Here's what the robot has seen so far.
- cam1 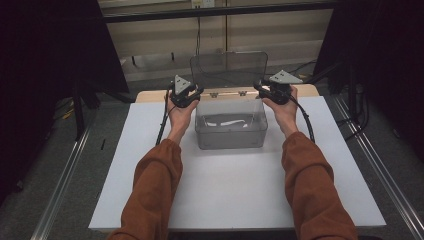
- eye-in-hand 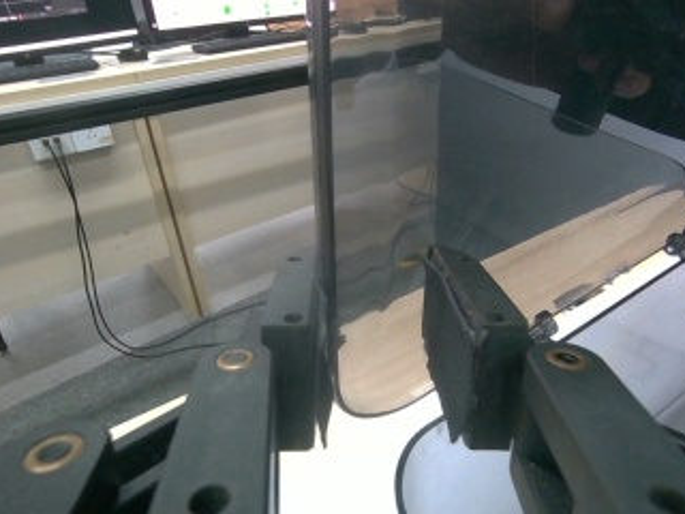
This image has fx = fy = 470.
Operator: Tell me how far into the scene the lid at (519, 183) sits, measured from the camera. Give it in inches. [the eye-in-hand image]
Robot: 5.4
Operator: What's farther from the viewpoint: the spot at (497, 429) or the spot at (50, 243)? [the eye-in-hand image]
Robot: spot at (50, 243)
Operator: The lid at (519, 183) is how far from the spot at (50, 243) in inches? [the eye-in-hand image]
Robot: 47.9
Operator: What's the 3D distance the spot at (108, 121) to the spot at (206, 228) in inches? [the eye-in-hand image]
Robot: 23.7
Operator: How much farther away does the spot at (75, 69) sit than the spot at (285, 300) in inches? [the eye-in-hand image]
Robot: 42.3
